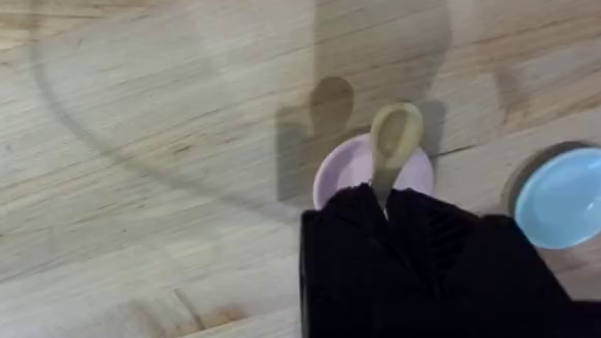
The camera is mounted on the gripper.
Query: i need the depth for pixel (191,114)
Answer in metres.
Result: 0.224 m.
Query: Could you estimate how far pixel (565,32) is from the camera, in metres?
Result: 0.226 m.
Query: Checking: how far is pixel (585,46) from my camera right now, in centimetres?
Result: 23.1 cm.
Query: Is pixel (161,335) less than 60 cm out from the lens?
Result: Yes.
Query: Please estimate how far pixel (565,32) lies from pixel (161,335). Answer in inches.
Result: 13.7 in.
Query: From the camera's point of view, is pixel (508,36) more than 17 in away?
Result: No.
